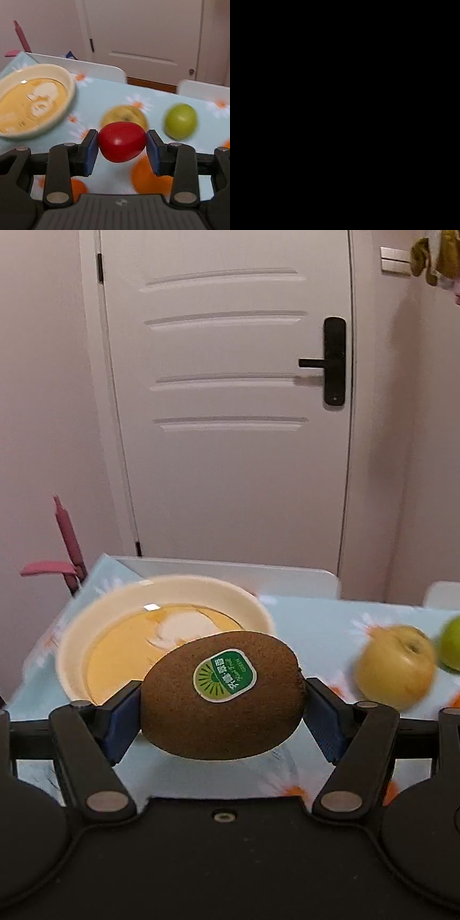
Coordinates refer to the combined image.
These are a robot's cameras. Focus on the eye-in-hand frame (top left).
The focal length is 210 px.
Input: How far from the camera would you say the spot at (x=190, y=50) is, in millimeters? A rough figure will do.
Output: Roughly 1229 millimetres.
Input: How far from the camera would you say the spot at (x=189, y=76) is, in millimeters? A rough figure will do.
Output: Roughly 1374 millimetres.
Input: How far from the camera would you say the small red fruit at (x=121, y=141) is, in millimeters? A rough figure will do.
Output: Roughly 129 millimetres.
Input: How far from the camera would you say the spot at (x=191, y=3) is, in millimeters? A rough figure will do.
Output: Roughly 1001 millimetres.
Input: How far from the camera would you say the spot at (x=62, y=115) is, in millimeters? A rough figure will do.
Output: Roughly 392 millimetres.
Input: How far from the camera would you say the spot at (x=80, y=2) is, in millimeters? A rough figure will do.
Output: Roughly 1282 millimetres.
Input: How far is the spot at (x=47, y=50) from where the picture was taken, in millimeters? A rough figure will do.
Output: The depth is 1213 millimetres.
